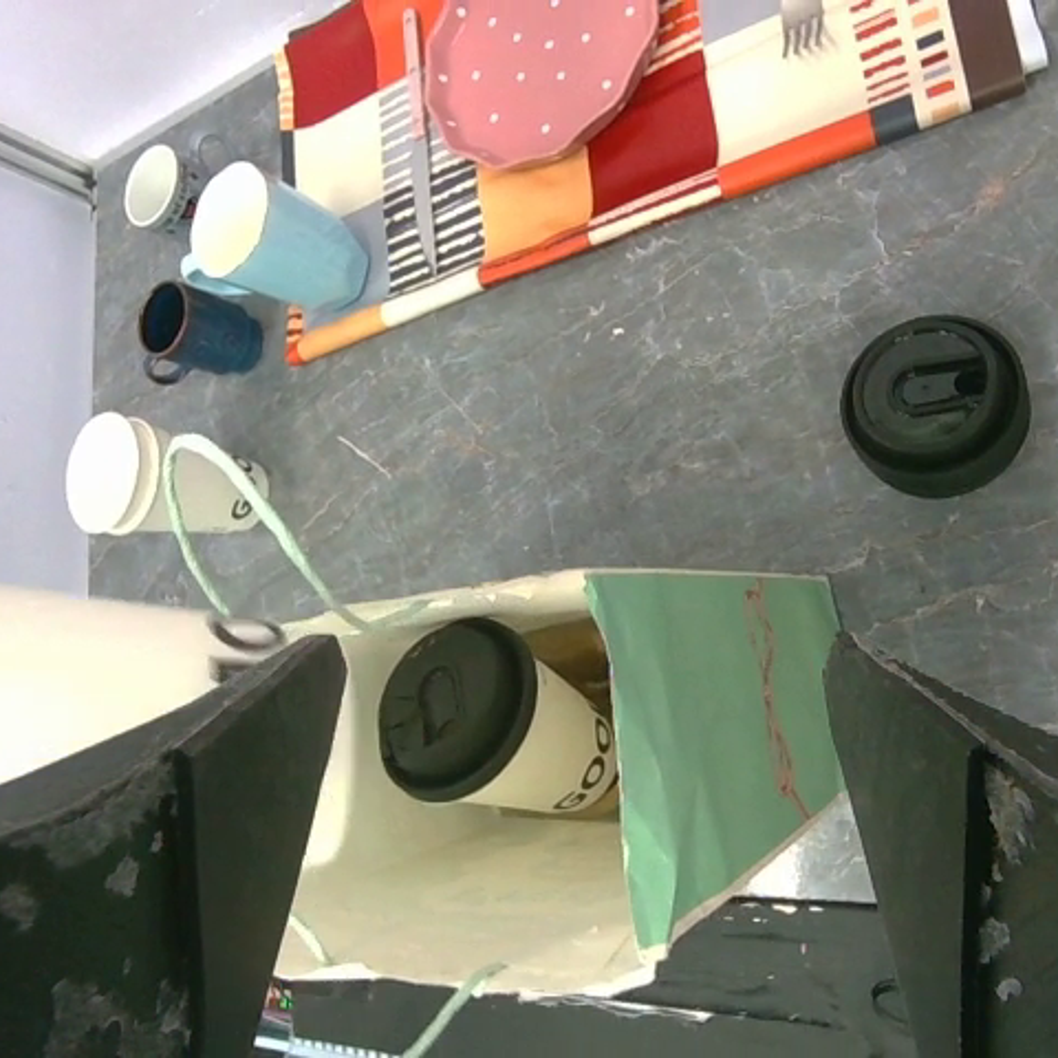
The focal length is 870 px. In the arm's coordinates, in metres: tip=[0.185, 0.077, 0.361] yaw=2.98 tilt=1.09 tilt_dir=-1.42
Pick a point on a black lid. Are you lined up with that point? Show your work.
Black lid: pixel (457, 699)
Where the gripper would land if lowered vertically: (932, 648)
Offset right in the image ≈ -0.185 m
Offset up in the image ≈ -0.022 m
Image right, in the arm's axes = (cos(yaw), sin(yaw)) = (cos(2.98), sin(2.98)) = (-0.987, 0.161)
Image up, in the arm's axes = (-sin(yaw), cos(yaw)) = (-0.161, -0.987)
Move = offset right × image right + offset up × image up = -0.185 × (-0.987, 0.161) + (-0.022) × (-0.161, -0.987) = (0.186, -0.008) m
Goal = tip + move = (0.185, 0.077) + (0.186, -0.008) = (0.371, 0.069) m
Distance to move = √(0.186² + (-0.008)²) = 0.186 m
Lined up (within 0.02 m)? 0.186 ≥ 0.02, so no
